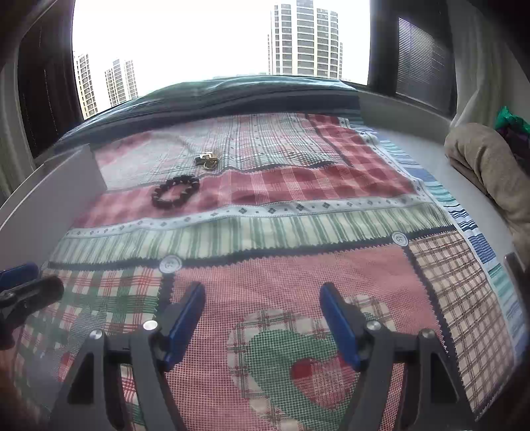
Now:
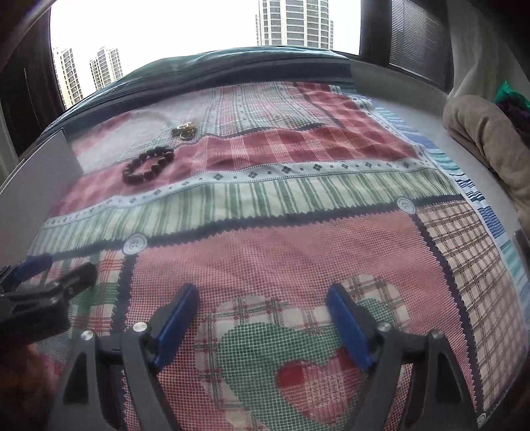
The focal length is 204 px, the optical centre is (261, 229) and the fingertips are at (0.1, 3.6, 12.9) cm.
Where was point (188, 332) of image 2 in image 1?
[220, 337]
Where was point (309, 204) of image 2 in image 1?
[319, 238]
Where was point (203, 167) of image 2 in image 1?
[229, 201]
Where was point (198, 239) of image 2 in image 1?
[228, 264]
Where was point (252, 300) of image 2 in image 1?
[273, 312]
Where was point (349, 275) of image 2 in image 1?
[350, 294]
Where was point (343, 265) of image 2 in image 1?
[344, 287]
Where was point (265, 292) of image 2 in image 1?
[283, 306]
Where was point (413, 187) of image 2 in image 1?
[408, 221]
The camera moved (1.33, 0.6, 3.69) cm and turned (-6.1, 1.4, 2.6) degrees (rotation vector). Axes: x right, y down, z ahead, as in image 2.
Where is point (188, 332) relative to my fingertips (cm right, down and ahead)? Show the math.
Match in image 1: (220, 337)
Lens distortion: too large to triangulate
Estimated depth ≈ 10.0 cm
Right of the camera ≈ -4.2 cm
Down from the camera ≈ 5.9 cm
Offset = (right, down, depth) − fingertips = (-4.2, 5.9, 10.0) − (0.1, 3.6, 12.9) = (-4.3, 2.3, -2.9) cm
Between the fingers? maybe
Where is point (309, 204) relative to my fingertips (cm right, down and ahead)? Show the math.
Match in image 1: (319, 238)
Lens distortion: too large to triangulate
Estimated depth ≈ 16.3 cm
Right of the camera ≈ 4.0 cm
Down from the camera ≈ -2.0 cm
Offset = (right, down, depth) − fingertips = (4.0, -2.0, 16.3) − (0.1, 3.6, 12.9) = (3.9, -5.6, 3.4) cm
Between the fingers? no
